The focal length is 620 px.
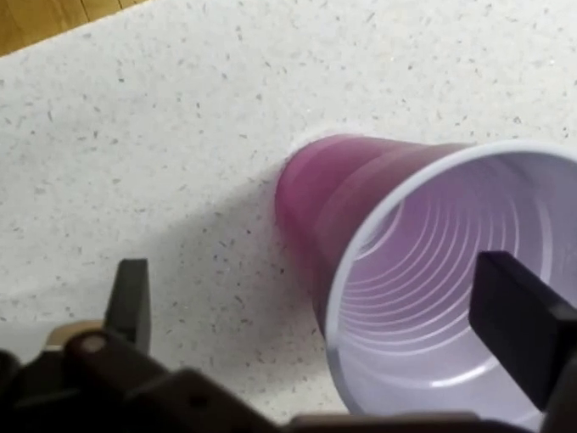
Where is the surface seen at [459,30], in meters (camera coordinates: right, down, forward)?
(0.072, -0.080, 0.282)

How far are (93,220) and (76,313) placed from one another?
0.145ft

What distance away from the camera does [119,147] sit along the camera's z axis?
0.823 ft

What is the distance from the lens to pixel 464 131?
295 mm

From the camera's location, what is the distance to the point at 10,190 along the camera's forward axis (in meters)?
0.242

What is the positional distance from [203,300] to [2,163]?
10.6 cm

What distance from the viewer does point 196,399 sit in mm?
91

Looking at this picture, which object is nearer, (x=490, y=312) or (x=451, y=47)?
(x=490, y=312)

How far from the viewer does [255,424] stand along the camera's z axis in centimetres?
8.7

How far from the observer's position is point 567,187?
0.658 feet

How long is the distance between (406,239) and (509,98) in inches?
3.25

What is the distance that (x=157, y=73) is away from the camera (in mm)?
247

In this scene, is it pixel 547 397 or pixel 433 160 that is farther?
pixel 433 160

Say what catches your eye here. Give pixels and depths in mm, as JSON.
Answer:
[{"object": "magenta cup", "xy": [309, 192], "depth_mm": 224}]

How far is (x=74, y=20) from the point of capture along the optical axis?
107.8 centimetres

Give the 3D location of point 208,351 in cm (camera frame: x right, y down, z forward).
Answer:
(-3.8, 6.4, 29.0)

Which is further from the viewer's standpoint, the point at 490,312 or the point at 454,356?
the point at 454,356

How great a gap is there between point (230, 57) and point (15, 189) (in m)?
0.104
